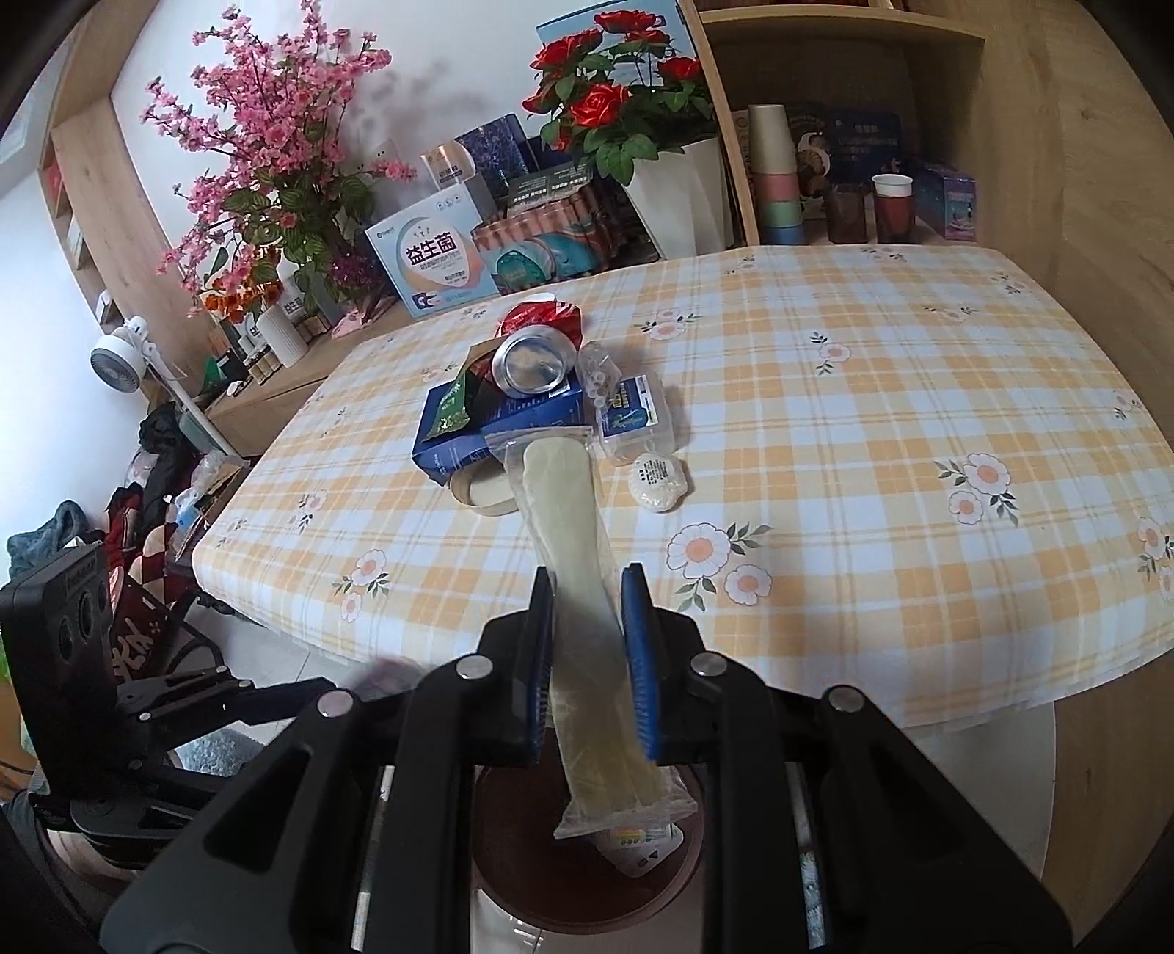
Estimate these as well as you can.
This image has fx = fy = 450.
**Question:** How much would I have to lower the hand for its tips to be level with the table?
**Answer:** 0.120 meters

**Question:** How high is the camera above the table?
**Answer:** 0.231 meters

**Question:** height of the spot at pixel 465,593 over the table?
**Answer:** 0.000 meters

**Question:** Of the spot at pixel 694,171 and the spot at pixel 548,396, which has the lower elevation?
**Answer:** The spot at pixel 548,396

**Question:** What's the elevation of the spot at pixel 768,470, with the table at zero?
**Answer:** 0.000 meters

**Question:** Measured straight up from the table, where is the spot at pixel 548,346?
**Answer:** 0.082 meters

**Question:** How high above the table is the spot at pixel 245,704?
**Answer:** 0.108 meters

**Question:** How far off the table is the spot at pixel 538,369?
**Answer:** 0.067 meters

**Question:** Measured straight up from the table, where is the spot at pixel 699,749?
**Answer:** 0.151 meters

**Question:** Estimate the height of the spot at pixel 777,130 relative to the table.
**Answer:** 0.168 meters

